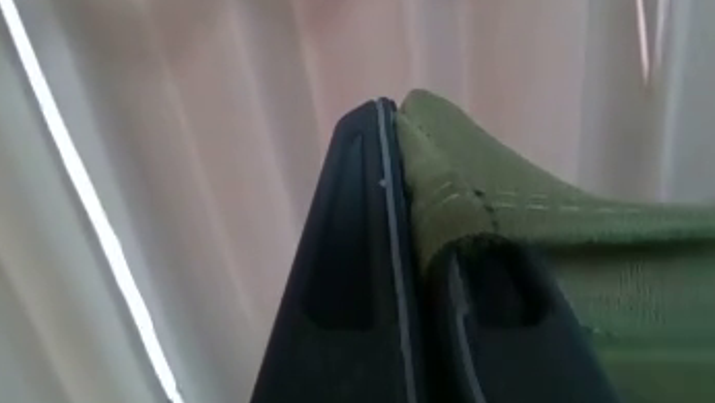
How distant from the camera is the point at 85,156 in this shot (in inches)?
26.98

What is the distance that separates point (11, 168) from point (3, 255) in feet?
0.370

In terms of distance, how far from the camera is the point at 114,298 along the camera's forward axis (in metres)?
0.787

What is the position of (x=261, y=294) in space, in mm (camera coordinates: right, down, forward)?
(-126, 119, 878)

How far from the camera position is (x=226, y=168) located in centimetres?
76.1

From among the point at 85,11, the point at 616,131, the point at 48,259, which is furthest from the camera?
the point at 616,131

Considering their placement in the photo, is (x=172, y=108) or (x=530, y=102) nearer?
(x=172, y=108)

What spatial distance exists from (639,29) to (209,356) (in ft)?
2.317

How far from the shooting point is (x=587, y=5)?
0.816 meters

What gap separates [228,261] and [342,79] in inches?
10.51

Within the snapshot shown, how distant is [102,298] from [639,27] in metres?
0.751

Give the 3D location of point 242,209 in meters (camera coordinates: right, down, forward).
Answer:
(-0.137, 0.009, 0.797)

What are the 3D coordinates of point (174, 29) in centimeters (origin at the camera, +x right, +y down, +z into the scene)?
(-18.4, -17.2, 65.9)

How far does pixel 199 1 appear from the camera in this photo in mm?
649

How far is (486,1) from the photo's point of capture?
0.769 m

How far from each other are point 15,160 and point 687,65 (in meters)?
0.857

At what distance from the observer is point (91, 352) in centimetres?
82.0

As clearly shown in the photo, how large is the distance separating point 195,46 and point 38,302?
1.162 ft

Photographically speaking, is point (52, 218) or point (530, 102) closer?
point (52, 218)

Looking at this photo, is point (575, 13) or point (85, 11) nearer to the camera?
point (85, 11)

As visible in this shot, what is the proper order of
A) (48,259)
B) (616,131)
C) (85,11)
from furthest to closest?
(616,131)
(48,259)
(85,11)

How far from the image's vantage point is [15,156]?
0.665 metres

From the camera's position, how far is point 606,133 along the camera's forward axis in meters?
0.943
